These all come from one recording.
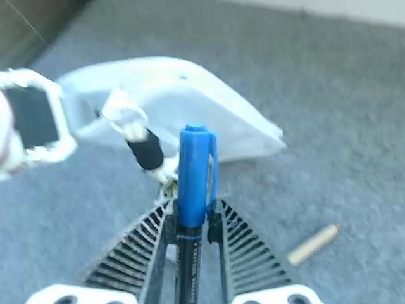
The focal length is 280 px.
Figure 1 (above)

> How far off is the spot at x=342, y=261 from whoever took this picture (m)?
about 0.28 meters
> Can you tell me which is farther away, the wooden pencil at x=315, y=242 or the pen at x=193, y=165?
the wooden pencil
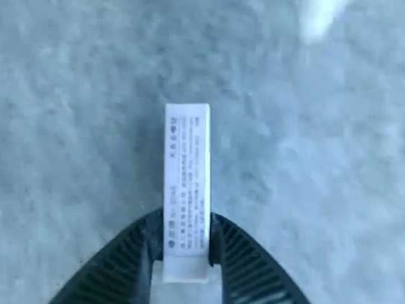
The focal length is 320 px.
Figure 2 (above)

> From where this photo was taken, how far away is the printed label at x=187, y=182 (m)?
about 0.11 meters
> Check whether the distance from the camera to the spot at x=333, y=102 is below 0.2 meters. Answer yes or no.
yes
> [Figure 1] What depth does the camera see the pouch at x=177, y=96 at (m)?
about 0.20 meters
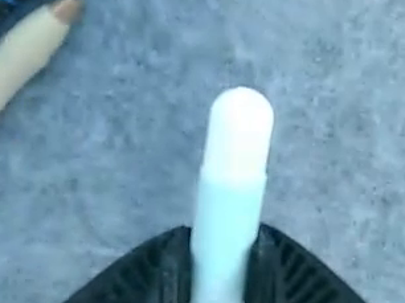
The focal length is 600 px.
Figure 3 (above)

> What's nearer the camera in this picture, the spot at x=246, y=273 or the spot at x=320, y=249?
the spot at x=246, y=273
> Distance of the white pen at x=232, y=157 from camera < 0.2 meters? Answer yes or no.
yes
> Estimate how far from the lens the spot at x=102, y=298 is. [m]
about 0.11 meters
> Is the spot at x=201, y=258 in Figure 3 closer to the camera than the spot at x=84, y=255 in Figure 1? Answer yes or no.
yes
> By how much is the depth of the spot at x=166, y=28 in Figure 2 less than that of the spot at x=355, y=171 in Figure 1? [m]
0.19 meters
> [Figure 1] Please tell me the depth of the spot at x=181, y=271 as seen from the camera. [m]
about 0.13 meters
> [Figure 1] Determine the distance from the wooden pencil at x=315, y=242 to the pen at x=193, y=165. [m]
about 0.22 meters
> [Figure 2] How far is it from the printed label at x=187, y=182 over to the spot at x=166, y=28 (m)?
about 0.06 meters
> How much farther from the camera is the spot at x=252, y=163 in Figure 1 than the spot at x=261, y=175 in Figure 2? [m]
0.23 meters
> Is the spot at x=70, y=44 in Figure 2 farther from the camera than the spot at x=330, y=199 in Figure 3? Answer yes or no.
no
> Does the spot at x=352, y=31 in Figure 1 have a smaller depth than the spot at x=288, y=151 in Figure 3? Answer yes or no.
no
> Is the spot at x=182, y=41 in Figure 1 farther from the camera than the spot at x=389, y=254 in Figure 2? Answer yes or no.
yes
